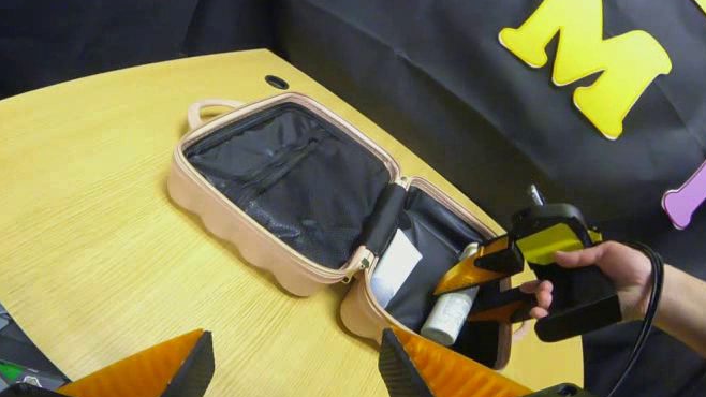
**Judge whether the spot at [471, 81] lies more than 20 inches away from the camera.**
yes

**Where in the image do you see a light wooden desk, and how far from the camera (in inches)?**
[72, 232], 8.1 inches

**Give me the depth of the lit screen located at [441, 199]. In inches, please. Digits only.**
lit screen not found

**Give the pixel coordinates of a beige suitcase.**
[222, 205]

**Tell me the distance from the viewpoint to the spot at [30, 285]. In inches, please. Digits only.**
6.1

